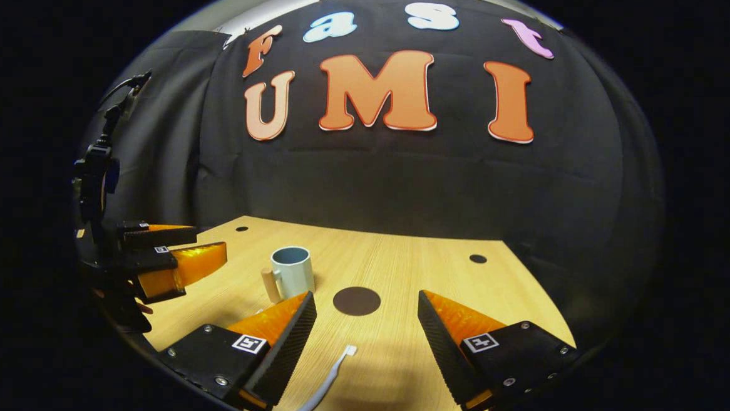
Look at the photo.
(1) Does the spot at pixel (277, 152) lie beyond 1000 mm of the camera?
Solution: no
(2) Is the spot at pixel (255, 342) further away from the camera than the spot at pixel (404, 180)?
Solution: no
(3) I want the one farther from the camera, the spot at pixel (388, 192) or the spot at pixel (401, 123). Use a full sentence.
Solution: When the spot at pixel (388, 192) and the spot at pixel (401, 123) are compared by camera distance, the farther is the spot at pixel (388, 192).
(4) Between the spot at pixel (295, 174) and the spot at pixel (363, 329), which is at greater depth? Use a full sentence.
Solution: In this photo, of the spot at pixel (295, 174) and the spot at pixel (363, 329), the more distant one is the spot at pixel (295, 174).
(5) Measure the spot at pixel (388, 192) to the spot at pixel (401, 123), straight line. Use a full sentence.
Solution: The estimated distance from the spot at pixel (401, 123) to the spot at pixel (388, 192) is 237 mm.
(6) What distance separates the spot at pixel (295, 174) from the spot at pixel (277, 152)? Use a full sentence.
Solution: The spot at pixel (295, 174) and the spot at pixel (277, 152) are 130 mm apart.
